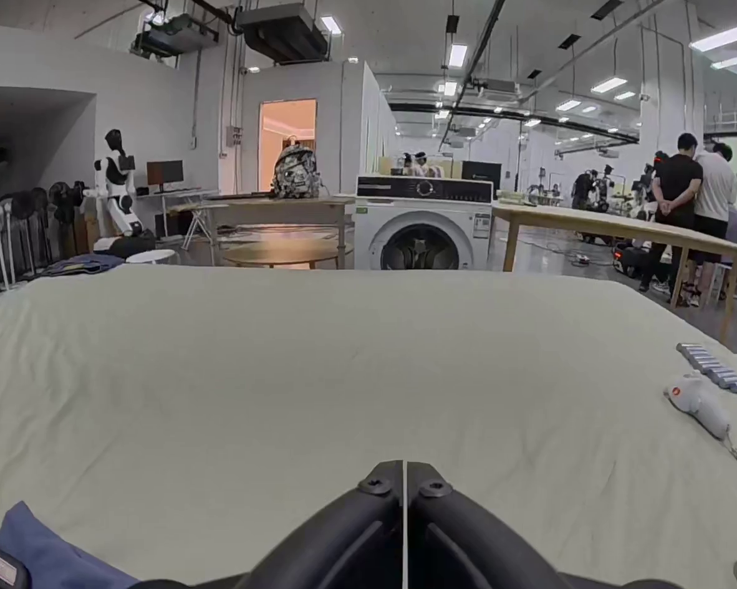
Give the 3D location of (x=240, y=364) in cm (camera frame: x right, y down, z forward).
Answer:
(-19.4, 10.3, 50.6)

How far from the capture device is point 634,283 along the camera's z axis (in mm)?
3155

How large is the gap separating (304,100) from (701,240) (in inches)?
254.70

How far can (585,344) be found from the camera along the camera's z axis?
557 mm

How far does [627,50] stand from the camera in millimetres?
4913

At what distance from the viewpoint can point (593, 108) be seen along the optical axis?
682.4 cm

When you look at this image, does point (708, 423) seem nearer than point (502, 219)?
Yes

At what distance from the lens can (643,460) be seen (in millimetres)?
276

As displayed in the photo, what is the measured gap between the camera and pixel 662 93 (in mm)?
4110

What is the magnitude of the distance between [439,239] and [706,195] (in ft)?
9.306

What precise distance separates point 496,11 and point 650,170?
10.924 ft

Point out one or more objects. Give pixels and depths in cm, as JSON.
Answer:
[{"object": "white controller", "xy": [697, 401], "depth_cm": 32.4}]

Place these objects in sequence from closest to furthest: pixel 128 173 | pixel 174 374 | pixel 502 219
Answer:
pixel 174 374 < pixel 502 219 < pixel 128 173

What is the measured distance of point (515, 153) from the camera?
7.461m

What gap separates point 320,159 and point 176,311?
609.0 centimetres

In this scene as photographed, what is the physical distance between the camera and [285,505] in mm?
271

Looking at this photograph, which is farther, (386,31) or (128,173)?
(386,31)

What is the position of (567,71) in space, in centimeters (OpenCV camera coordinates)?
(481.8, -571.4, 685.3)
